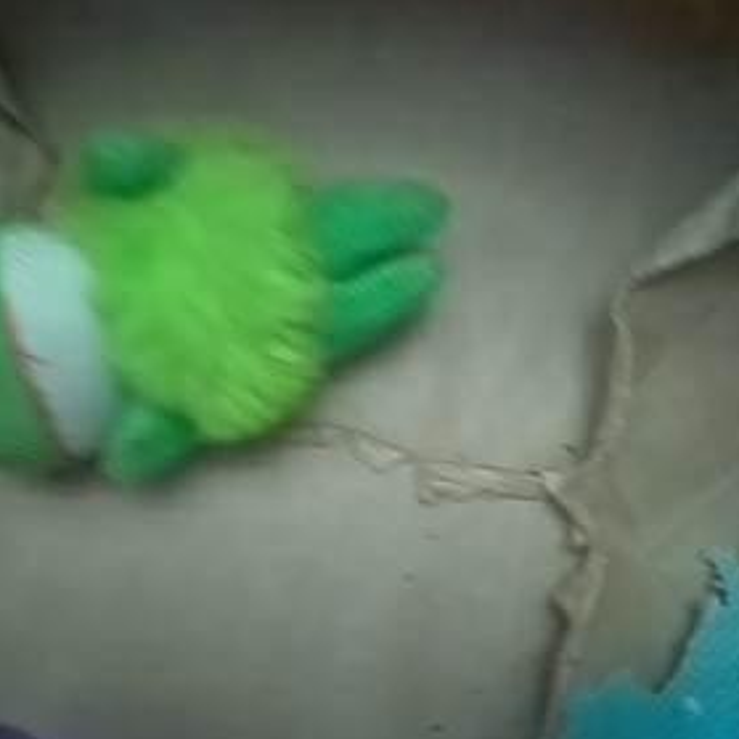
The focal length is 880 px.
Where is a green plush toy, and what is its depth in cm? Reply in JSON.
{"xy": [186, 287], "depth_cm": 11.3}
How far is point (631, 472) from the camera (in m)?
0.147
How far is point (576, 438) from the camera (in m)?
0.149
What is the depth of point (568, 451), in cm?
14.9
